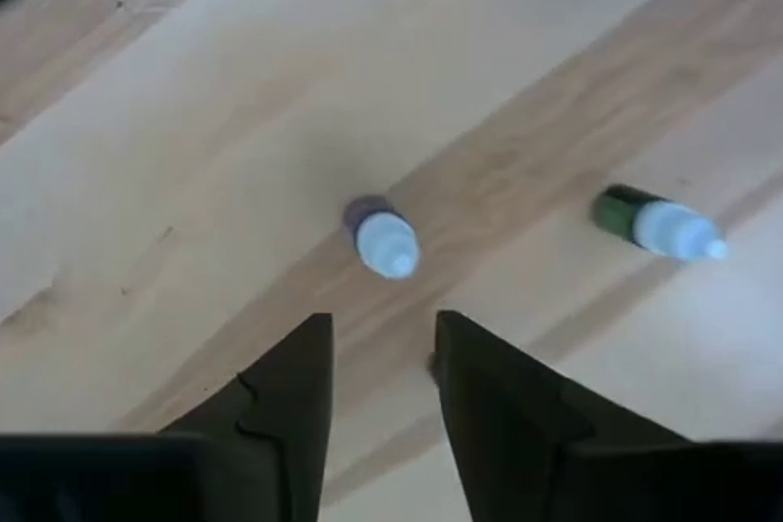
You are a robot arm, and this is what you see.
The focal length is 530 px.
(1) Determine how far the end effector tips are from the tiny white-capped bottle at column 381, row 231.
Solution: 52 millimetres
